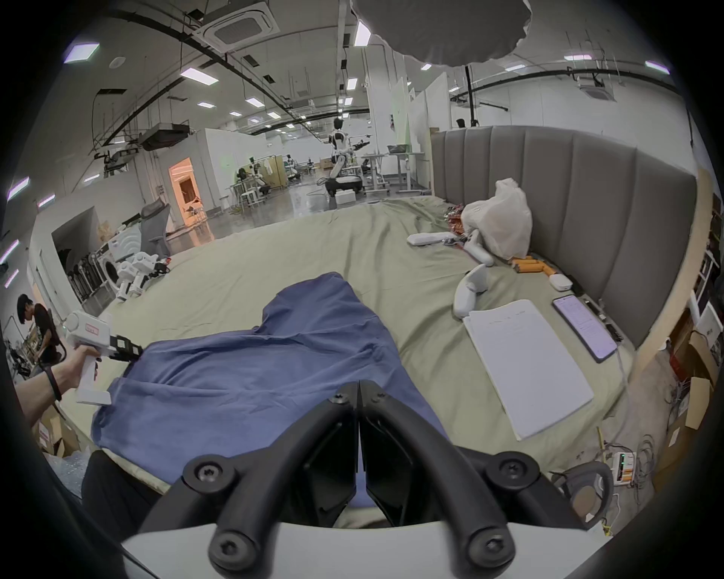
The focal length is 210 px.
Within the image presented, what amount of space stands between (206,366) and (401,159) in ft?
14.993

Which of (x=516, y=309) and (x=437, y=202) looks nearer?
(x=516, y=309)

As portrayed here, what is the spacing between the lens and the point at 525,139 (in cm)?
36.9

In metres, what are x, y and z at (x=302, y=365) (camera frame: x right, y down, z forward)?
(-0.088, 0.110, 0.295)

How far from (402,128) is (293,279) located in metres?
4.008

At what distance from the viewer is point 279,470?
43mm

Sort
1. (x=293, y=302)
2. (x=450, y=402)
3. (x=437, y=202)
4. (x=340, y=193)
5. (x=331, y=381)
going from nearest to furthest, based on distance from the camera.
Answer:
(x=450, y=402) < (x=331, y=381) < (x=293, y=302) < (x=437, y=202) < (x=340, y=193)

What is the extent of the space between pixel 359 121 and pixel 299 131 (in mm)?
1939

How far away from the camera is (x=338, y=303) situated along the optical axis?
0.401 metres

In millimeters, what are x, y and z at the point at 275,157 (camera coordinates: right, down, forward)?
(-2715, -4106, 5490)

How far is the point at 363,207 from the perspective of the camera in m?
1.015

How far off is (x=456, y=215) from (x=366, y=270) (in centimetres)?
45.5

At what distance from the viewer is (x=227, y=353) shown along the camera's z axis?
331 mm

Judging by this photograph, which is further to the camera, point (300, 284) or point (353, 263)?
point (353, 263)

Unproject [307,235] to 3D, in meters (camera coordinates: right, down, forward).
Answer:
(-0.209, -0.207, 0.779)

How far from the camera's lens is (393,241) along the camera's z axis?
0.618m

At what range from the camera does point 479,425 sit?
0.636 ft

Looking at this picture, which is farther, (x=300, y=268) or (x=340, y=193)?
(x=340, y=193)

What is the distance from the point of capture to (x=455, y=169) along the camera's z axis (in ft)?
2.504

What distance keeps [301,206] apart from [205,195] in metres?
4.202

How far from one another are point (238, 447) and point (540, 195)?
77.5 centimetres

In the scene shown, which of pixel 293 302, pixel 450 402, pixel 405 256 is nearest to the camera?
pixel 450 402

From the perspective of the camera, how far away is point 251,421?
0.217 meters
